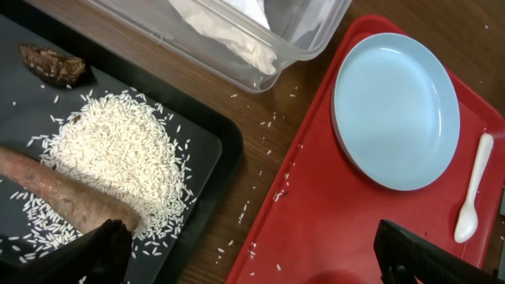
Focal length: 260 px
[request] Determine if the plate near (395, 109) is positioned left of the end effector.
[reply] no
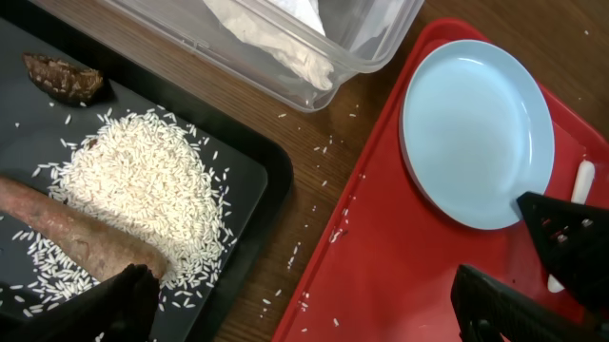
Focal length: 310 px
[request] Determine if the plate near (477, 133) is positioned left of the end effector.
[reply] no
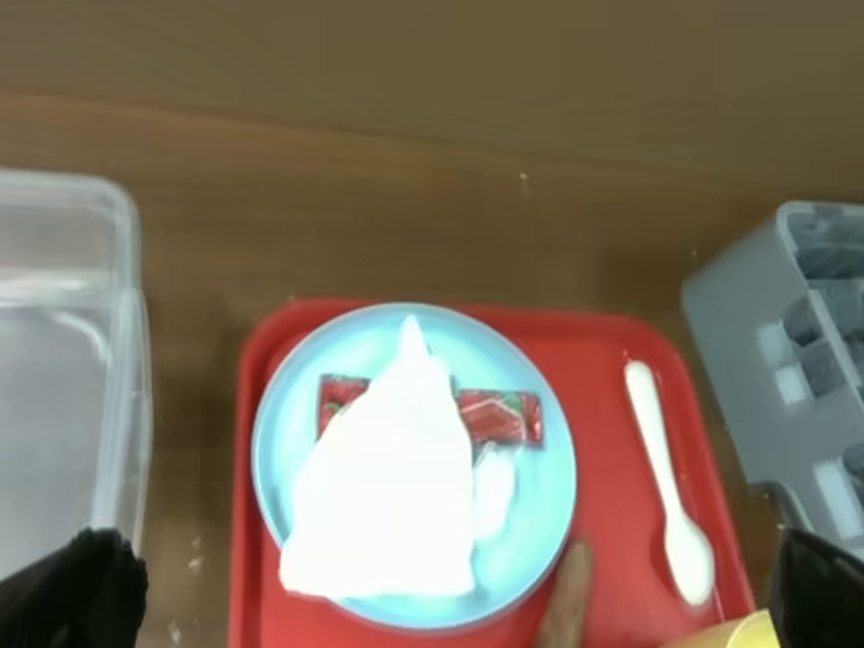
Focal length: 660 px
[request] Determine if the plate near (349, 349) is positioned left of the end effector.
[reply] yes
